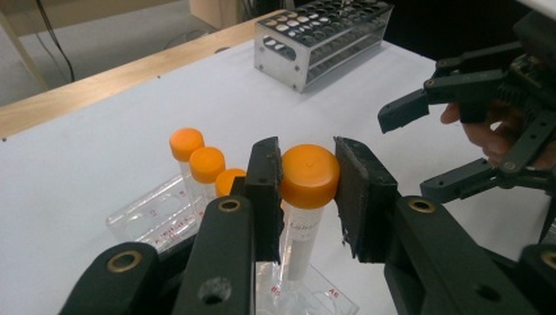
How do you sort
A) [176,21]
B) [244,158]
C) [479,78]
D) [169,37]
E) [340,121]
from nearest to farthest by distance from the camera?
[479,78]
[244,158]
[340,121]
[169,37]
[176,21]

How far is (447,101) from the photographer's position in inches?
8.53

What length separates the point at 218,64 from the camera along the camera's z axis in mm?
463

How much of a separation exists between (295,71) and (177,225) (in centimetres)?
28.8

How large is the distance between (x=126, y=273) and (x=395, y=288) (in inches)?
2.52

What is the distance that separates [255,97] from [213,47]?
0.657ft

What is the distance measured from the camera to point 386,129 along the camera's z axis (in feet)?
0.76

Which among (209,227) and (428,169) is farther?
(428,169)

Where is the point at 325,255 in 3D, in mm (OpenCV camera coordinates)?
(45, 89, 257)

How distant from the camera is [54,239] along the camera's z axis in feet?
0.82

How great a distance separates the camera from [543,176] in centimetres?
15.4

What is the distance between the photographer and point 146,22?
6.903ft

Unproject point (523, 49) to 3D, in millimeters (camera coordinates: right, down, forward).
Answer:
(170, -74, 194)

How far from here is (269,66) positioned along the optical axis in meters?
0.44

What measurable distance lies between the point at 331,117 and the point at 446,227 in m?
0.34

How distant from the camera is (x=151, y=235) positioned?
187 millimetres

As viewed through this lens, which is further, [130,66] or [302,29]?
[130,66]
